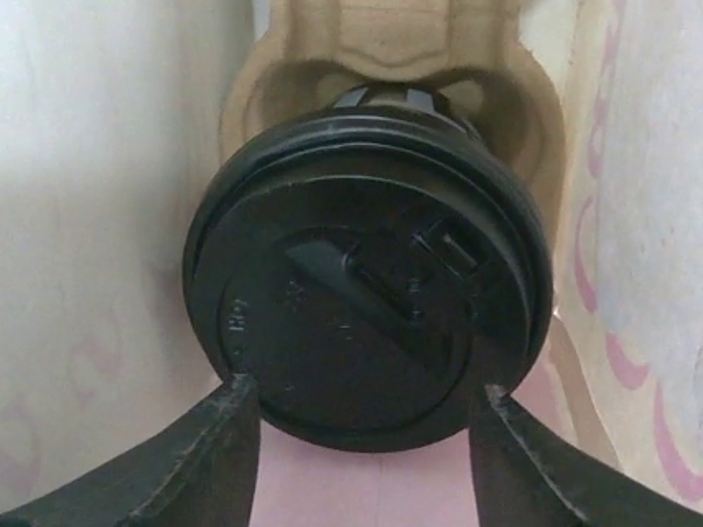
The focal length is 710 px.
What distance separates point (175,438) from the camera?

approximately 106 millimetres

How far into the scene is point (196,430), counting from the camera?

approximately 109 millimetres

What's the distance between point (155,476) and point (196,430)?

approximately 19 millimetres

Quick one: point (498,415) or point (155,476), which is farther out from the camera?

point (498,415)

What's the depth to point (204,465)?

approximately 98 millimetres

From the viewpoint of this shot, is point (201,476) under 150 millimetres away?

yes

